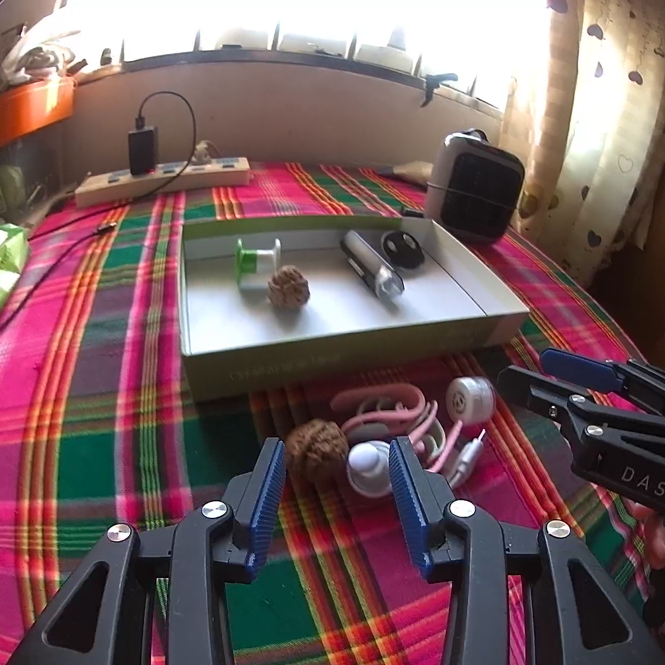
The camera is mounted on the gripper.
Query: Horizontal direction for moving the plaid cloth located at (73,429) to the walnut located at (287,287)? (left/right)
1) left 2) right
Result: 2) right
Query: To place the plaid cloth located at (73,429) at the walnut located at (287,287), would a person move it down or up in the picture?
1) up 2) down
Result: 1) up
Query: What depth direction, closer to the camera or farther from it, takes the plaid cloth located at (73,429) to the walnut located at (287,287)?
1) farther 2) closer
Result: 1) farther
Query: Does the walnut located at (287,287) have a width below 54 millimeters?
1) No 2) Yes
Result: 2) Yes
